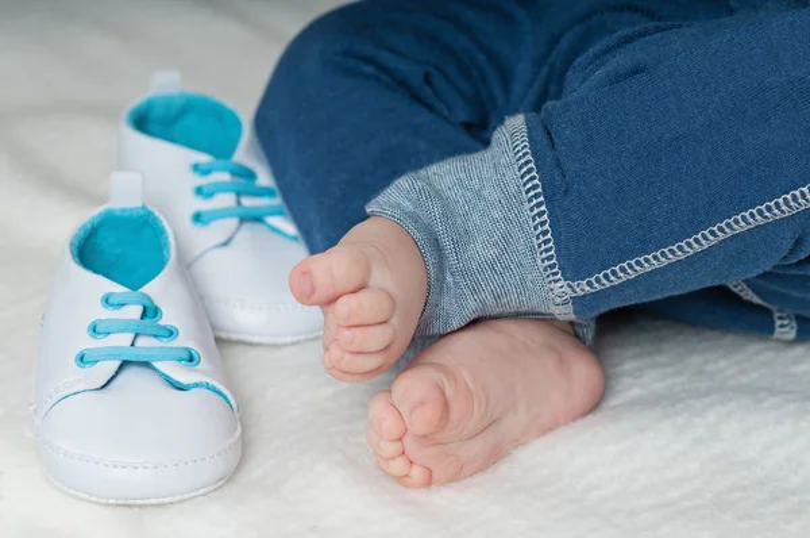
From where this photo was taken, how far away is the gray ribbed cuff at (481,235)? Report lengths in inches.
22.1 in.
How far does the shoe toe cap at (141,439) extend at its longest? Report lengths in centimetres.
6.1 cm.
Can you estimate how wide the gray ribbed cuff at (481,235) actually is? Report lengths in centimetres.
5.4 cm.
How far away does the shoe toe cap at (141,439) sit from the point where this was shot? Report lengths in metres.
0.542 m.
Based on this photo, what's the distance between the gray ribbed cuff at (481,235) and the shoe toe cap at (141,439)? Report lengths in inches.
4.9 in.
